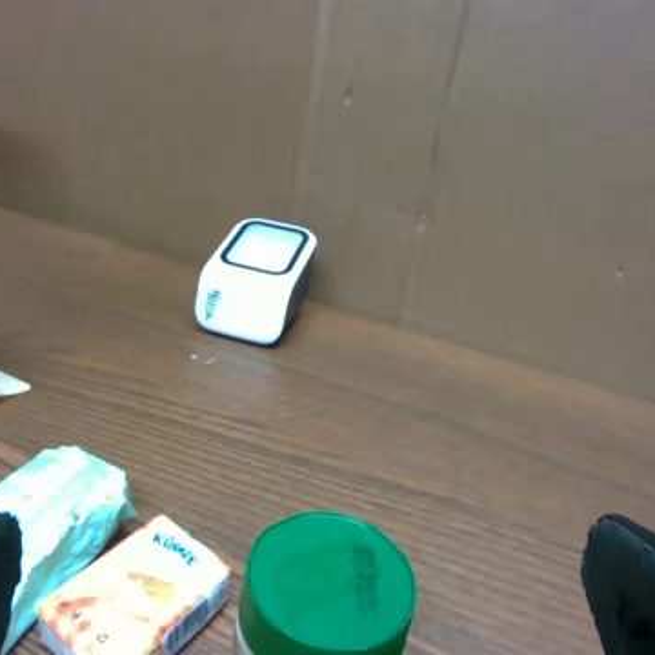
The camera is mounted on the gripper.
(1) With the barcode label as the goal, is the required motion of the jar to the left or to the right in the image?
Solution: left
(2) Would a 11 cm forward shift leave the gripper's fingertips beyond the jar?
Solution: yes
